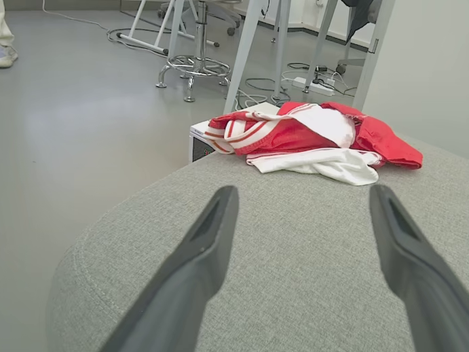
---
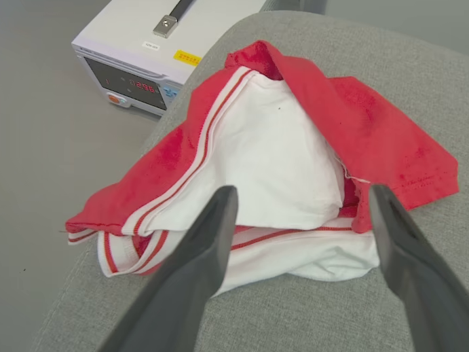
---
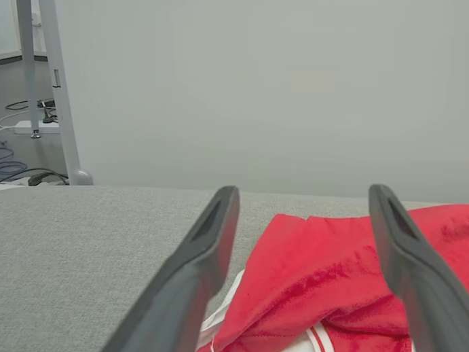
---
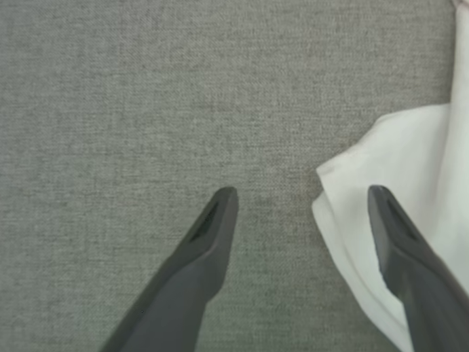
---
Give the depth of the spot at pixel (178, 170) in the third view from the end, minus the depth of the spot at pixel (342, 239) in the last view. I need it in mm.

126 millimetres

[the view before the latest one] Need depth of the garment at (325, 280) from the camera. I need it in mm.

approx. 262 millimetres

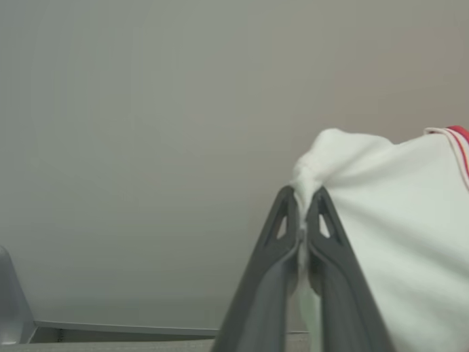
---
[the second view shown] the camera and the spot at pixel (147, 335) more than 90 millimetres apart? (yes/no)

no

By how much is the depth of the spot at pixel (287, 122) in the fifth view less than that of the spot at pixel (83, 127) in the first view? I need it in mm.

869 millimetres

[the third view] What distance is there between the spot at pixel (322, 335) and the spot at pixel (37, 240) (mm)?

approx. 305 millimetres

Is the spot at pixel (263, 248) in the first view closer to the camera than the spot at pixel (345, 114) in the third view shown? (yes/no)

yes

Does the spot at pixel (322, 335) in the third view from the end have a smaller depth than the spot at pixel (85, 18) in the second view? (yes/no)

yes

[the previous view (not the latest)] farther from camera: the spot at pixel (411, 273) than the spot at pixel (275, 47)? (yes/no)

no

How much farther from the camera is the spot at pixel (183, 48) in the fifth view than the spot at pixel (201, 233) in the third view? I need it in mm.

254 millimetres

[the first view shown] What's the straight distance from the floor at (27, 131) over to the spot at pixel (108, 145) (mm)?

approx. 273 millimetres

